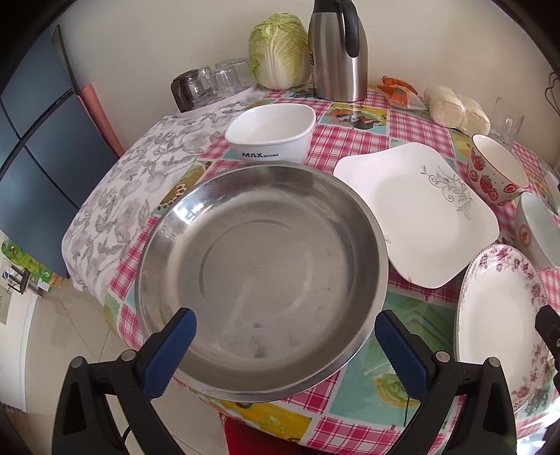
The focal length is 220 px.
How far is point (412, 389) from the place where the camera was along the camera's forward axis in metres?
0.059

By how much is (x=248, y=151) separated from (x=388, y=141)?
21.8 cm

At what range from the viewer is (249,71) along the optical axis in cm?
43.9

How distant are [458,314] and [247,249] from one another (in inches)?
8.15

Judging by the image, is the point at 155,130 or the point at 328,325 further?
the point at 155,130

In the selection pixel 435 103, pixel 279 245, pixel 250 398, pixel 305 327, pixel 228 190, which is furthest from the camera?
pixel 435 103

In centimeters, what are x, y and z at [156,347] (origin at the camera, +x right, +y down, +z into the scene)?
(-5.1, 4.0, 6.8)

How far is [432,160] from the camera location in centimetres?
21.9

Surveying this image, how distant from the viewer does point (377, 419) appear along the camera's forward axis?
0.384 feet

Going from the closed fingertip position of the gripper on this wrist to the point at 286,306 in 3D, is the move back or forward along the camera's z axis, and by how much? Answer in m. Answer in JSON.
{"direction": "forward", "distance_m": 0.051}

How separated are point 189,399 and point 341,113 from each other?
0.918 metres

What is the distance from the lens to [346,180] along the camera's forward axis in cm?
20.9

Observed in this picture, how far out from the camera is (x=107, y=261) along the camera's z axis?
245mm

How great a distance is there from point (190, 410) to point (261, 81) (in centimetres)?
101.6

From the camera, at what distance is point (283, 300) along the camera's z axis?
18.5cm

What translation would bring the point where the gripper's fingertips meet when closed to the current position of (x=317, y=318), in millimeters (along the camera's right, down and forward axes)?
(28, 25, 41)

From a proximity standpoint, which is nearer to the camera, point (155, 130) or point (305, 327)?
point (305, 327)

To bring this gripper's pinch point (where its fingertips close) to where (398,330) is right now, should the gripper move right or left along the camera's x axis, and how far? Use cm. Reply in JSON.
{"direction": "right", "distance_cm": 5.1}

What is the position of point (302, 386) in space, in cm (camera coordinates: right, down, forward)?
(1.2, 9.1, 11.8)

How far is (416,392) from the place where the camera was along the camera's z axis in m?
0.056

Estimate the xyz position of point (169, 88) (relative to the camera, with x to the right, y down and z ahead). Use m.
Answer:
(-0.487, -0.676, 0.632)

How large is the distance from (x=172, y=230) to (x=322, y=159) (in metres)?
0.213

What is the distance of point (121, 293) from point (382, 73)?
74.5cm

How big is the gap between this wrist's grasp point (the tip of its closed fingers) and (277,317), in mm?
54

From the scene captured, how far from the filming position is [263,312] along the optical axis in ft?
0.596

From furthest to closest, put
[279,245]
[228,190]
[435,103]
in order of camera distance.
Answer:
[435,103] > [228,190] > [279,245]
